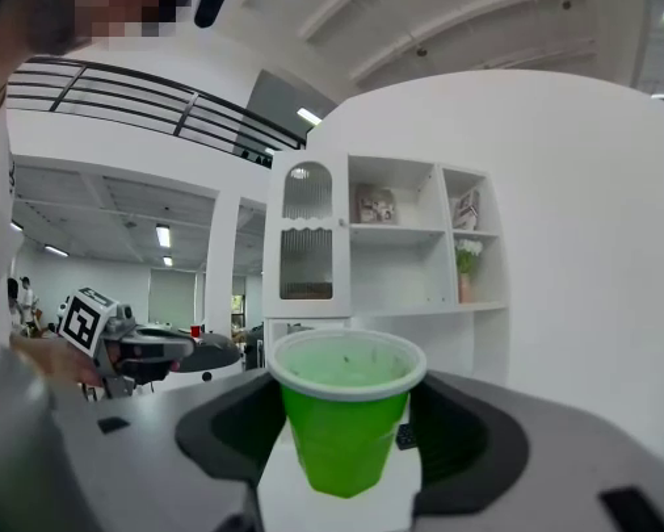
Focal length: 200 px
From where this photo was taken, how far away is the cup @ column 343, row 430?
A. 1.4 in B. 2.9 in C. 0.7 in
B
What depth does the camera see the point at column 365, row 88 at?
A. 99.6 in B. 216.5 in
A
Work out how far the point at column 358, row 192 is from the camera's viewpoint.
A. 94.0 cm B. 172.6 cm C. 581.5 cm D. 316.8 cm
A
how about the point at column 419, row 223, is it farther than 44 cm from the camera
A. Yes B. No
A
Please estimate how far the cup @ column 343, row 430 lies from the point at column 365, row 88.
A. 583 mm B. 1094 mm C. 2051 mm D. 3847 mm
D
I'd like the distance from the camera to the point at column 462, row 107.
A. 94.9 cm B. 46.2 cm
A
